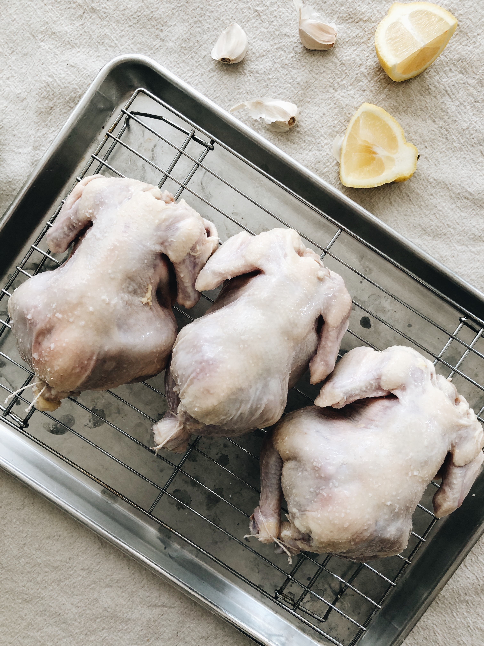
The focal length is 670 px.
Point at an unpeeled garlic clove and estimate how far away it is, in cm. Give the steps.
Location: (272, 113)
Opposite edges: (234, 105), (297, 119)
Size in pixels = sqrt((297 - 234)**2 + (119 - 105)**2) = 65 px
True size ~ 4.4 cm
Distance = focal length * true size / size in pixels = 670 * 4.4 / 65 = 45.4 cm
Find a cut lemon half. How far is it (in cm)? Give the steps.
Location: (375, 150)
Opposite edges: (370, 103), (379, 185)
Size in pixels = sqrt((379 - 370)**2 + (185 - 103)**2) = 82 px
True size ~ 5.5 cm
Distance = focal length * true size / size in pixels = 670 * 5.5 / 82 = 44.9 cm
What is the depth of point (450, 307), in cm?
45.7
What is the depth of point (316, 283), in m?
0.379
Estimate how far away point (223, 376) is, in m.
0.357
